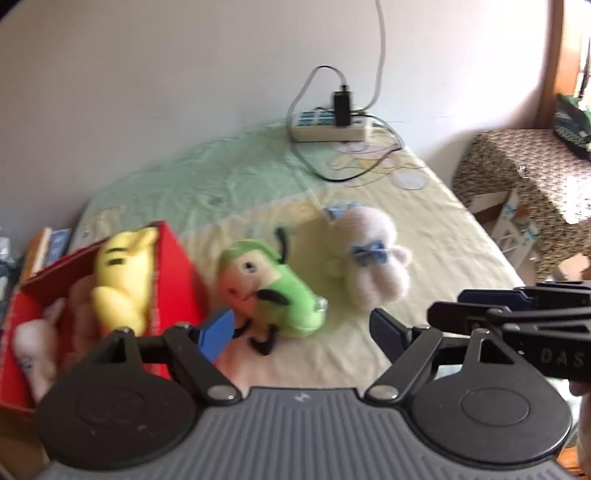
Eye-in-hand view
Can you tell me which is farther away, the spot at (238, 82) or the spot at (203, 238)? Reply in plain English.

My answer is the spot at (238, 82).

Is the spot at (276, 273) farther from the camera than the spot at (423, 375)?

Yes.

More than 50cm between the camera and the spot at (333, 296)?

No.

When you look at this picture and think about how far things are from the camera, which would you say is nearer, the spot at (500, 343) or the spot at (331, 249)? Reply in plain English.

The spot at (500, 343) is in front.

